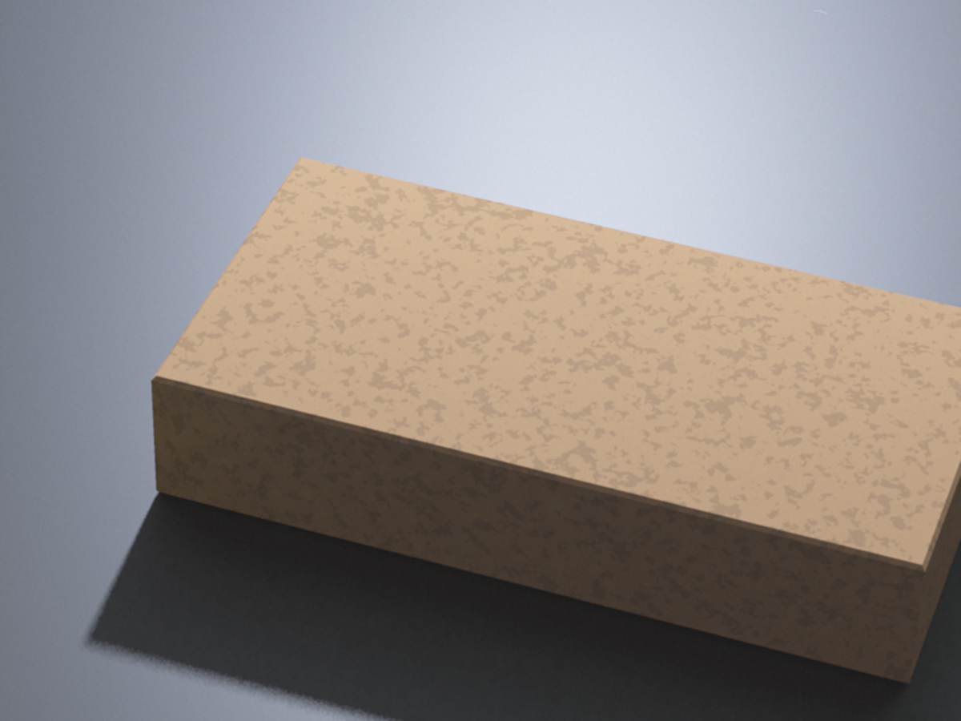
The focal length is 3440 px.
Operator: The spot at pixel column 619, row 188 from the box near column 579, row 414, distance? Reply in plain English.
Robot: Measured point to point, the spot at pixel column 619, row 188 and the box near column 579, row 414 are 11.4 cm apart.
Operator: Give the 3D distance separating the spot at pixel column 18, row 694 and the spot at pixel column 502, row 602. Reply in plain English.
Robot: In the real scene, the spot at pixel column 18, row 694 and the spot at pixel column 502, row 602 are separated by 9.0 cm, point to point.
Operator: Can you tell how much farther the camera is from the spot at pixel column 831, row 88 than from the spot at pixel column 654, row 450? Reply in plain English.
Robot: The front-to-back separation from the spot at pixel column 654, row 450 back to the spot at pixel column 831, row 88 is 14.1 cm.
Operator: Find the distance between the box near column 579, row 414 and the camera. Reply in plain English.
Robot: In this image, the depth of the box near column 579, row 414 is roughly 63.1 cm.
Operator: Distance of the spot at pixel column 502, row 602 from the lens? Reply in plain English.
Robot: The estimated depth of the spot at pixel column 502, row 602 from the camera is 63.4 cm.
Operator: farther from camera: the spot at pixel column 18, row 694 or the spot at pixel column 619, row 188? Reply in plain English.
Robot: Of the spot at pixel column 18, row 694 and the spot at pixel column 619, row 188, the camera is farther from the spot at pixel column 619, row 188.
